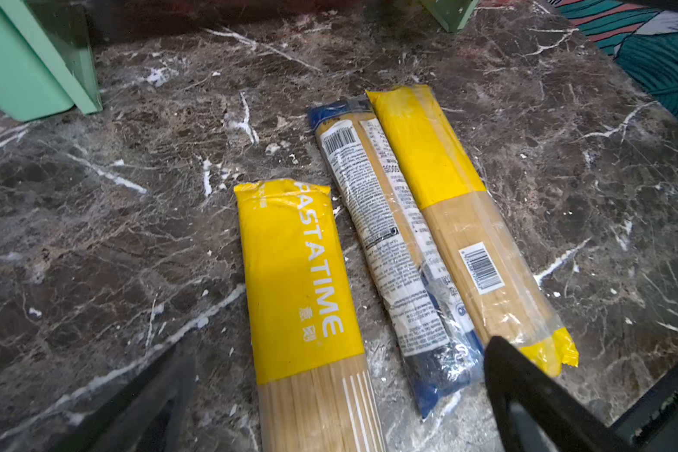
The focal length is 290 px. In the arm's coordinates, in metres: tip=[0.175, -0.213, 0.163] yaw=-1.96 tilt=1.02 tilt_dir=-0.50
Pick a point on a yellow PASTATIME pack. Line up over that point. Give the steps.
Yellow PASTATIME pack: pixel (301, 307)
Where the gripper would land: (301, 365)
Error right in the image ≈ -0.004 m
Error up in the image ≈ 0.035 m
Image right, in the arm's axes = (cos(yaw), sin(yaw)) = (cos(-1.96), sin(-1.96)) = (-0.379, -0.925)
Image up, in the arm's axes = (-sin(yaw), cos(yaw)) = (0.925, -0.379)
Move = error right × image right + error up × image up = -0.004 × (-0.379, -0.925) + 0.035 × (0.925, -0.379) = (0.034, -0.010) m
Goal = tip + move = (0.175, -0.213) + (0.034, -0.010) = (0.209, -0.223) m
Distance to move = √(0.034² + (-0.010)²) = 0.035 m
Lined up to begin with (within 0.02 m)? 0.035 ≥ 0.02, so no
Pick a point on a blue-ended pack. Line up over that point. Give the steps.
Blue-ended pack: pixel (439, 345)
Where the gripper would land: (301, 365)
Error right in the image ≈ 0.100 m
Error up in the image ≈ 0.012 m
Image right, in the arm's axes = (cos(yaw), sin(yaw)) = (cos(-1.96), sin(-1.96)) = (-0.379, -0.925)
Image up, in the arm's axes = (-sin(yaw), cos(yaw)) = (0.925, -0.379)
Move = error right × image right + error up × image up = 0.100 × (-0.379, -0.925) + 0.012 × (0.925, -0.379) = (-0.027, -0.097) m
Goal = tip + move = (0.175, -0.213) + (-0.027, -0.097) = (0.148, -0.310) m
Distance to move = √((-0.027)² + (-0.097)²) = 0.101 m
Lined up to begin with (within 0.02 m)? 0.101 ≥ 0.02, so no
